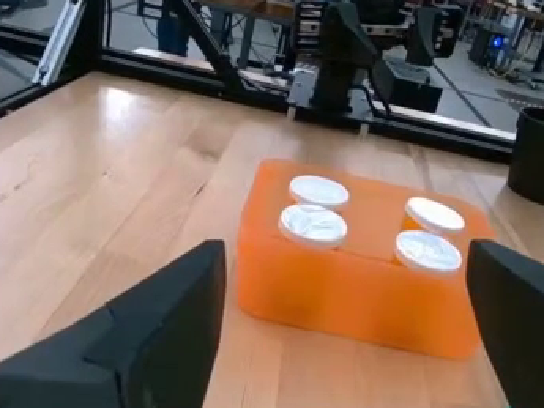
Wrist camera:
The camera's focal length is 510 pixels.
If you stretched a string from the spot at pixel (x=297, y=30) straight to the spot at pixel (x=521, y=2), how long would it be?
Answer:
About 4.862 m.
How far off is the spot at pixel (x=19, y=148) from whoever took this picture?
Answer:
About 0.493 m.
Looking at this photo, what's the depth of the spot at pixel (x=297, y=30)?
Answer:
About 0.529 m.
